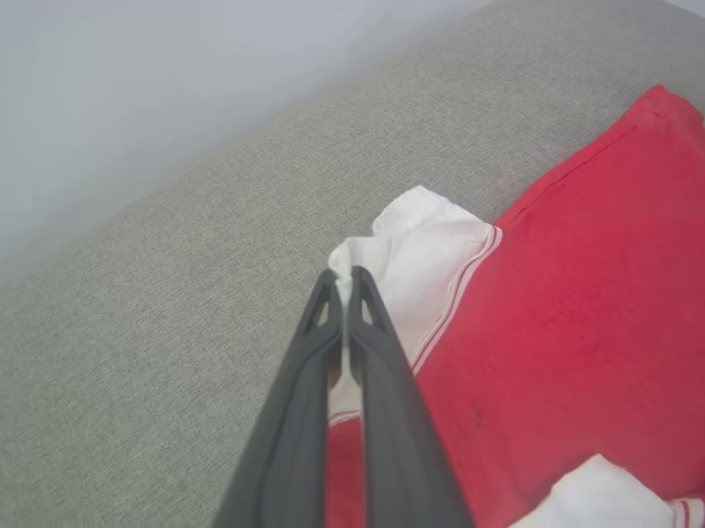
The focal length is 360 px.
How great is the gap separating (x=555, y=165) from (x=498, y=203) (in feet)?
0.222

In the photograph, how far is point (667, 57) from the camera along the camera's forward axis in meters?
0.366

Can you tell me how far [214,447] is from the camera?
21.6 cm

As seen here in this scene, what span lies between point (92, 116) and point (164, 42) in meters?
0.117

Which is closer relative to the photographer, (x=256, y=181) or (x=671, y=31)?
(x=256, y=181)

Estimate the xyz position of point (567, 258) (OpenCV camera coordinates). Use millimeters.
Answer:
(156, -4, 255)

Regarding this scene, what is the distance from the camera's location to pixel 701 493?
0.612 feet

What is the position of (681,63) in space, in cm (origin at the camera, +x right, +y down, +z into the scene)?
(36.1, -22.0, 36.1)

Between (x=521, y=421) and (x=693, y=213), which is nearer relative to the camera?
(x=521, y=421)

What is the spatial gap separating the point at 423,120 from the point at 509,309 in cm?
19.9

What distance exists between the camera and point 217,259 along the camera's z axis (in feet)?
0.921

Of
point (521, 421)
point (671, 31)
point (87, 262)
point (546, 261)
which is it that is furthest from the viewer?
point (671, 31)

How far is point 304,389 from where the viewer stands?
67 millimetres

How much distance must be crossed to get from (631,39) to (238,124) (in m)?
0.511

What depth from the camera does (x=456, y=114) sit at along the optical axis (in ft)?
1.111

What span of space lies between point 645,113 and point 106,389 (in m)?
0.496

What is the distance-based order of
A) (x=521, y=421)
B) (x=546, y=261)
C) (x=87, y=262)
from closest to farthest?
(x=521, y=421) < (x=546, y=261) < (x=87, y=262)

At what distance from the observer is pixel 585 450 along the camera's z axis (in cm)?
20.0

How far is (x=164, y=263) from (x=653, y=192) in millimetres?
392

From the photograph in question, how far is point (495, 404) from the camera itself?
8.38 inches

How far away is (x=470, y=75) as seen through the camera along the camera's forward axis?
1.213ft

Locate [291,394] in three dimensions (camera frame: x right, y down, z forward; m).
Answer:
(-0.011, 0.023, 0.065)

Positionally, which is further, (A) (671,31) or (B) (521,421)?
(A) (671,31)
